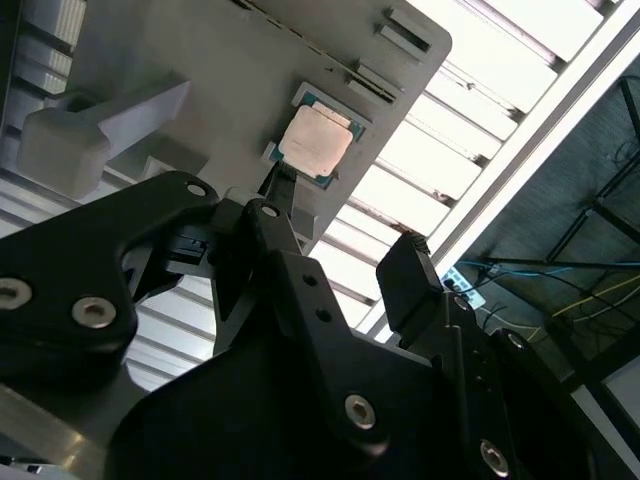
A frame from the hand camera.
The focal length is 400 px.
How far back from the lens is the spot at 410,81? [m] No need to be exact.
0.27 metres
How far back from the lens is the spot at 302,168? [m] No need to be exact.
0.29 metres
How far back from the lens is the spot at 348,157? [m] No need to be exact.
0.30 metres
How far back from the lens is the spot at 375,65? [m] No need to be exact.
0.27 metres
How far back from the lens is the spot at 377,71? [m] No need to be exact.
0.27 metres
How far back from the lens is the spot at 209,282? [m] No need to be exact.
0.37 metres
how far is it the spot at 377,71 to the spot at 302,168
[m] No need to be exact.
0.08 metres
